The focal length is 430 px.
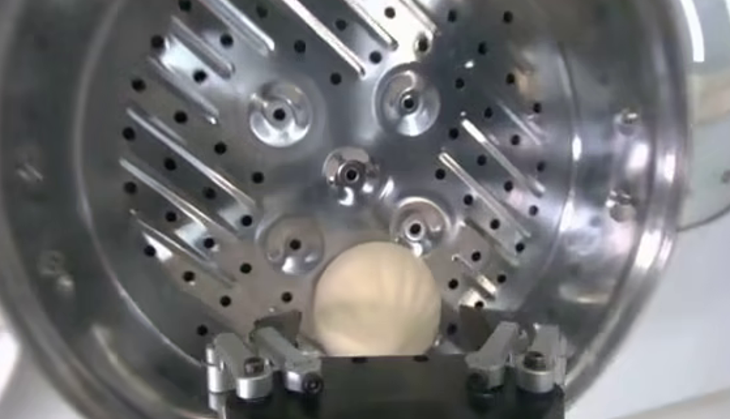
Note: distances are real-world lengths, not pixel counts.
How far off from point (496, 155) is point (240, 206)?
156 millimetres

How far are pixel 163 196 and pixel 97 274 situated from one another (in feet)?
0.17

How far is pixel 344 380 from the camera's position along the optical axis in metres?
0.16

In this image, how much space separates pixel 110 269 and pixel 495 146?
0.752ft

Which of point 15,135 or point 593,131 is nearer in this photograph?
point 15,135

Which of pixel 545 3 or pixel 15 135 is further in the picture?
pixel 545 3

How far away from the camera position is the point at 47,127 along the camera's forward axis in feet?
0.61

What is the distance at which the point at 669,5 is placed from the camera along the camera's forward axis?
7.54 inches

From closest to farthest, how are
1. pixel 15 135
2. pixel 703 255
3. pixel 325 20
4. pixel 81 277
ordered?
pixel 15 135, pixel 81 277, pixel 325 20, pixel 703 255

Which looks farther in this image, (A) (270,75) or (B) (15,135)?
(A) (270,75)

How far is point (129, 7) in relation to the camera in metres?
0.21

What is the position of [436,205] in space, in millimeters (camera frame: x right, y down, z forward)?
(44, -2, 263)

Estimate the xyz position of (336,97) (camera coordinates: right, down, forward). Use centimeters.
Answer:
(-1.6, -6.2, 24.1)

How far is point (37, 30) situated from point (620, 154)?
27.9 centimetres

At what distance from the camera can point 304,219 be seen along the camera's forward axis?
24.8 cm

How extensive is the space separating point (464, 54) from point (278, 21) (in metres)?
0.10

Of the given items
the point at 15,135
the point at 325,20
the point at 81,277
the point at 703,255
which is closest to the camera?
the point at 15,135

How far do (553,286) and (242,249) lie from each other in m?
0.19

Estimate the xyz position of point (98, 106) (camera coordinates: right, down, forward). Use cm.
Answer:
(-13.1, -5.1, 21.4)

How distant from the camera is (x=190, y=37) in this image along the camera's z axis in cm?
21.9

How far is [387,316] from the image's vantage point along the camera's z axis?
22.8 cm

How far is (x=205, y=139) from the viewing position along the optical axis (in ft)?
0.76

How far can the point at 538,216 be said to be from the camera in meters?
0.28
